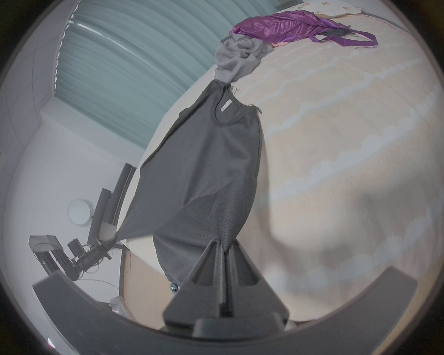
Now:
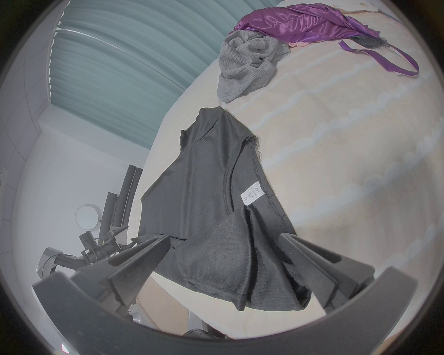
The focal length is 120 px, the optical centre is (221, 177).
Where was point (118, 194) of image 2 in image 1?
[112, 191]
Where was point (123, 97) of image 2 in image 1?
[125, 95]
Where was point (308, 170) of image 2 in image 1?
[275, 107]
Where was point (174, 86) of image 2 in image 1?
[174, 88]
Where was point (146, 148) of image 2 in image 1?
[143, 148]
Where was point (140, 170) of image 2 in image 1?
[135, 168]
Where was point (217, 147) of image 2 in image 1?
[209, 115]
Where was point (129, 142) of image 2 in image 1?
[127, 141]
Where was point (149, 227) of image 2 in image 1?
[141, 203]
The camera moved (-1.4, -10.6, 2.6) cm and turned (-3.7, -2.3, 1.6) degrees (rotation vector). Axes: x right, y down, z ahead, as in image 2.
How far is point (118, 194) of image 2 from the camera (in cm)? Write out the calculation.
In image 1: (112, 191)
Lens distortion: too large to triangulate
Depth ≈ 176.3 cm
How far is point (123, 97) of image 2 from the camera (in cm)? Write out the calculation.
In image 1: (125, 95)
Lens distortion: too large to triangulate
Depth ≈ 122.2 cm
